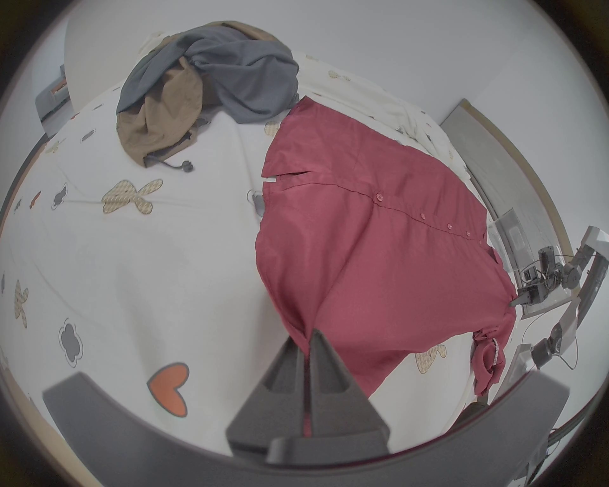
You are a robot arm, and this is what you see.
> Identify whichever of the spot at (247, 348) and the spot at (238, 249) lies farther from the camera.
The spot at (238, 249)
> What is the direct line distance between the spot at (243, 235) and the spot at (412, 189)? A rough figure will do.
28 cm
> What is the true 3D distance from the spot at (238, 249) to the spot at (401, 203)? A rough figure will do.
23 cm
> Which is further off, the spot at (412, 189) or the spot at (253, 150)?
The spot at (412, 189)
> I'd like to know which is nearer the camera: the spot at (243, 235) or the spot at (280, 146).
The spot at (243, 235)
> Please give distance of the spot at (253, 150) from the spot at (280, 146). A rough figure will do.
4 cm
